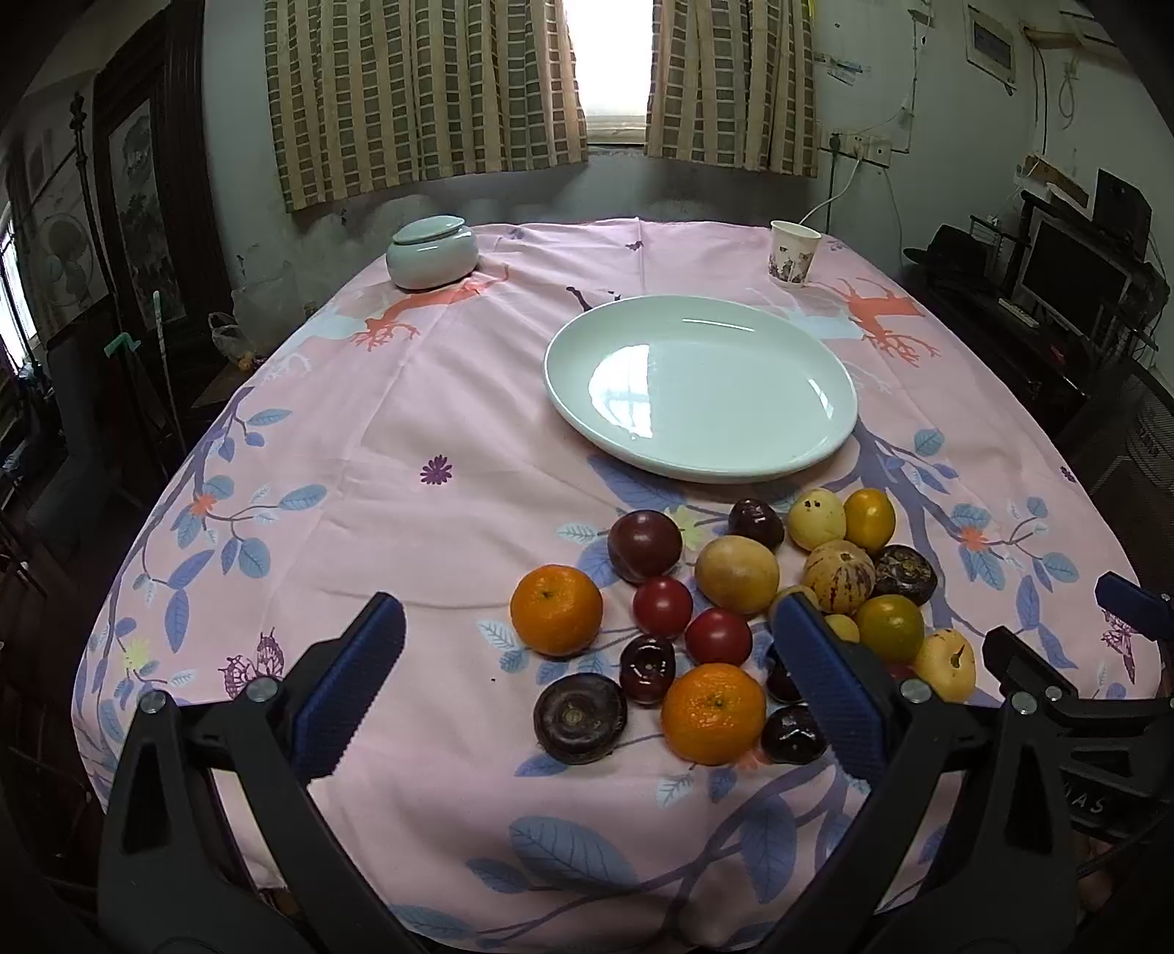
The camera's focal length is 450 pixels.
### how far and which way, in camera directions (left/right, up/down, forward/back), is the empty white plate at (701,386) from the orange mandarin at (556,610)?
right 11.0 cm / up 13.2 cm / forward 16.8 cm

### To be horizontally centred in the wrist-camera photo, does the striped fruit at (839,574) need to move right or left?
left

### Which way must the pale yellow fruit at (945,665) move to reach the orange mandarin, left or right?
left

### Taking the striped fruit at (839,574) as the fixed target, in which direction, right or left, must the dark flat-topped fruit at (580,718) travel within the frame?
right

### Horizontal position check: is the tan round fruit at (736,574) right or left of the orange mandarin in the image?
right

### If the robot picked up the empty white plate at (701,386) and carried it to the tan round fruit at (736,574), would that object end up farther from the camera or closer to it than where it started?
closer

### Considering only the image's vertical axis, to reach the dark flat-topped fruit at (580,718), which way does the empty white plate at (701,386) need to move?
down

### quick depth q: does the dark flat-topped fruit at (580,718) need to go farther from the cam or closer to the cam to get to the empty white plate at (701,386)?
farther

